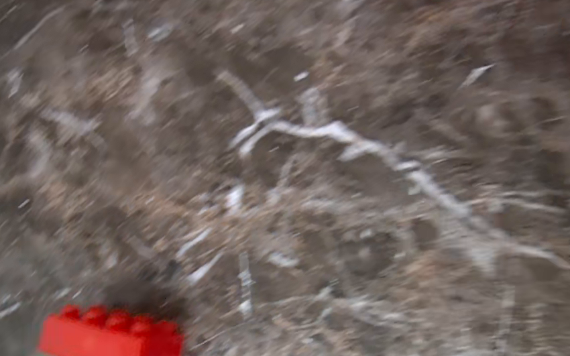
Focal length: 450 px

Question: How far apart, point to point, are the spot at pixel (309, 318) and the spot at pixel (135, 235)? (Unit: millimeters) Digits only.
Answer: 124

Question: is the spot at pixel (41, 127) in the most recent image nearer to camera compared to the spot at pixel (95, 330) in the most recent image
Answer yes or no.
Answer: no

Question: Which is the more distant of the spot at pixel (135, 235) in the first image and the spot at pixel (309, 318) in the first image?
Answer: spot at pixel (135, 235) in the first image

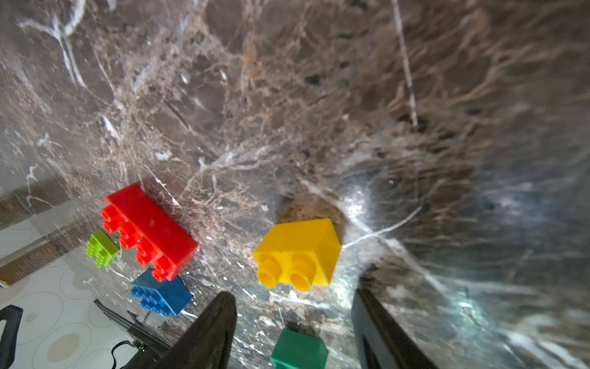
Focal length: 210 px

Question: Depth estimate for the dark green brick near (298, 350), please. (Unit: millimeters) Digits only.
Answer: 134

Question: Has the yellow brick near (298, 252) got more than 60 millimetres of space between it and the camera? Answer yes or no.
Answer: yes

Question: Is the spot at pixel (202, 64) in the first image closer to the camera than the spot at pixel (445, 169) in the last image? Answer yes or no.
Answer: no

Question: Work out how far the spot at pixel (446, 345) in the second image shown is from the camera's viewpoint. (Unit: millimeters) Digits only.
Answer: 91

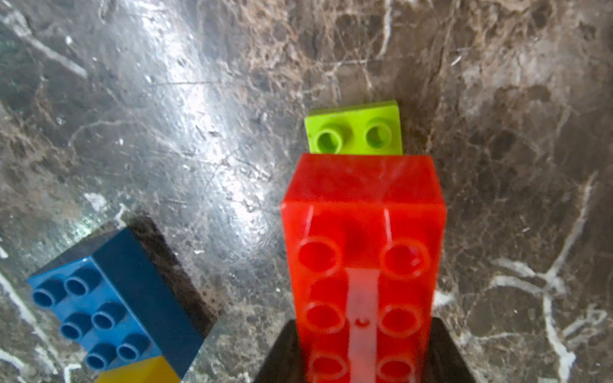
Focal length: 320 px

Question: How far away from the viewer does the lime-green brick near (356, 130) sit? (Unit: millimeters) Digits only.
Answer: 104

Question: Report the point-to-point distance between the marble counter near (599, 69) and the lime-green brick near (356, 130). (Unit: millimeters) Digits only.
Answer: 84

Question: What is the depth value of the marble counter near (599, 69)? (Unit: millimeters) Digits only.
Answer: 87

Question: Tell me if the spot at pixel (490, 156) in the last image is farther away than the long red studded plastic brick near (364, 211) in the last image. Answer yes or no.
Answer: yes

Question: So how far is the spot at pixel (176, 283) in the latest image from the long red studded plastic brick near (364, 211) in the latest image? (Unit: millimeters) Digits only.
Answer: 126

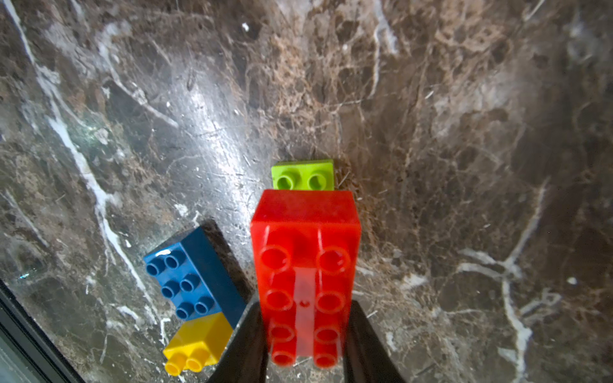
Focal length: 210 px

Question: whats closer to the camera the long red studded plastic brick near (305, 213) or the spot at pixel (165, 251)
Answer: long red studded plastic brick near (305, 213)

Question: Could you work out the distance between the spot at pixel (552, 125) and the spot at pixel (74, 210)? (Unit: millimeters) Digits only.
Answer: 284

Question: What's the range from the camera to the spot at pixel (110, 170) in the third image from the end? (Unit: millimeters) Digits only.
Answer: 161

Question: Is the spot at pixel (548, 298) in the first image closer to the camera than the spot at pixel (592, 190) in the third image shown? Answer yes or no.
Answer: no

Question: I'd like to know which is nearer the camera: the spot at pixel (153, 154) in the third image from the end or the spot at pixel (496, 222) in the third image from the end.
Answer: spot at pixel (496, 222) in the third image from the end

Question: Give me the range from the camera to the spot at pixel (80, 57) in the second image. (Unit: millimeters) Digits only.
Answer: 114

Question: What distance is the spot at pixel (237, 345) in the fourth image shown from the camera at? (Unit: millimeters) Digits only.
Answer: 69

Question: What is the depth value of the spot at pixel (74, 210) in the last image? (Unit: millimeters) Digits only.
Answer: 155

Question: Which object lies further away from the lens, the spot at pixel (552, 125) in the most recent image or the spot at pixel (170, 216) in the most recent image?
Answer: spot at pixel (170, 216) in the most recent image

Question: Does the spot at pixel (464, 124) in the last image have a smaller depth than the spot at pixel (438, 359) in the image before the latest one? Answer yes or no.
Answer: no

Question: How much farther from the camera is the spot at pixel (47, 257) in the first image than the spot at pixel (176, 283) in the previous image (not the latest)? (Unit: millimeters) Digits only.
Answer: 172

